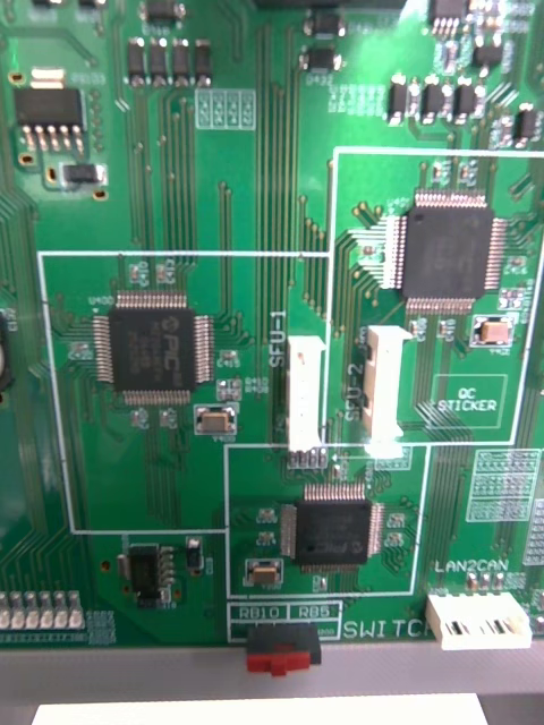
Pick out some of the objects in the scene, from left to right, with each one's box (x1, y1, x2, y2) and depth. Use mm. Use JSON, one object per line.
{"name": "green circuit board", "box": [0, 0, 544, 648], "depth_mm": 52}
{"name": "black microchip", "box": [14, 87, 83, 129], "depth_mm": 45}
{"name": "black microchip", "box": [62, 164, 100, 185], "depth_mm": 47}
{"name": "black microchip", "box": [109, 308, 196, 392], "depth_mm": 52}
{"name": "black microchip", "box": [128, 546, 161, 606], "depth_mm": 58}
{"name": "black microchip", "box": [146, 0, 179, 23], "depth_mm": 43}
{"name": "black microchip", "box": [172, 40, 190, 86], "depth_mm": 44}
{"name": "white connector", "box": [288, 335, 325, 452], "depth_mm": 49}
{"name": "black microchip", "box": [295, 501, 372, 566], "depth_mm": 59}
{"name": "black microchip", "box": [305, 46, 337, 72], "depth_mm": 45}
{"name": "white connector", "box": [363, 325, 413, 442], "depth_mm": 49}
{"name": "black microchip", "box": [388, 82, 407, 121], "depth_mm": 46}
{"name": "black microchip", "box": [401, 207, 494, 299], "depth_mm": 50}
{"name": "black microchip", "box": [422, 83, 445, 116], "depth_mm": 46}
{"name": "white connector", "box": [426, 592, 533, 650], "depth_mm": 61}
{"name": "black microchip", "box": [453, 85, 476, 117], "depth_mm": 46}
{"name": "black microchip", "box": [473, 44, 503, 68], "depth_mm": 45}
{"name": "black microchip", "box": [515, 108, 538, 143], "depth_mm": 47}

